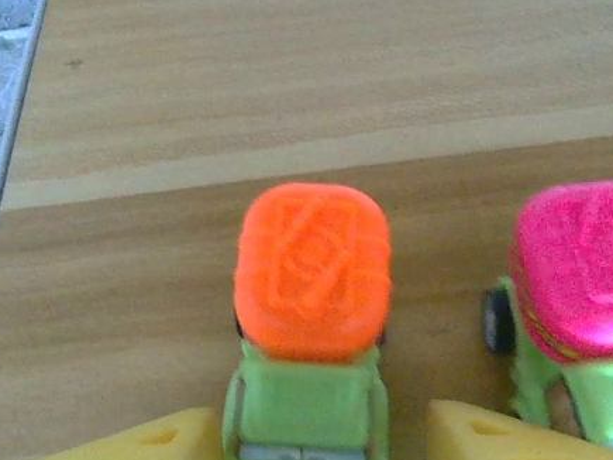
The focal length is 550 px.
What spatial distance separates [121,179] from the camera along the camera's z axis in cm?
14.3

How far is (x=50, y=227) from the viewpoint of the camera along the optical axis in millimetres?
140

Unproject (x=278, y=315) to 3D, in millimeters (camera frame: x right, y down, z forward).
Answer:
(-4, 13, 85)

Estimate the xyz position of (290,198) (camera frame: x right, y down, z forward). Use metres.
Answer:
(-0.003, -0.005, 0.093)

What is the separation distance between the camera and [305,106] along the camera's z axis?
5.74 inches

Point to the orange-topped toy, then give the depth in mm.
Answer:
[310, 349], 85 mm

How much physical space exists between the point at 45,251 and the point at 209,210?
1.65 inches

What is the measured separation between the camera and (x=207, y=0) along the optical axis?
6.68 inches

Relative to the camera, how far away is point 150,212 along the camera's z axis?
0.452 feet

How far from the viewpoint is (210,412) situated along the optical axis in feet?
0.291

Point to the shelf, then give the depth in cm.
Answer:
(429, 24), 15.3 cm

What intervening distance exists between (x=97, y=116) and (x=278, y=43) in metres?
0.055

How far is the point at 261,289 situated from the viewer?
0.283 feet

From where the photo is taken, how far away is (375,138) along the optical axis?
13.8cm

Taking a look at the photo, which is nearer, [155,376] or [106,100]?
[155,376]

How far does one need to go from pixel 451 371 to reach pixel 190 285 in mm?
60

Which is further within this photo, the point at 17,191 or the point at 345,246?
the point at 17,191

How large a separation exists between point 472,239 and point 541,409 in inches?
1.73

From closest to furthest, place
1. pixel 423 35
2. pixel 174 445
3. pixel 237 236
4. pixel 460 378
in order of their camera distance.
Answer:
1. pixel 174 445
2. pixel 460 378
3. pixel 237 236
4. pixel 423 35
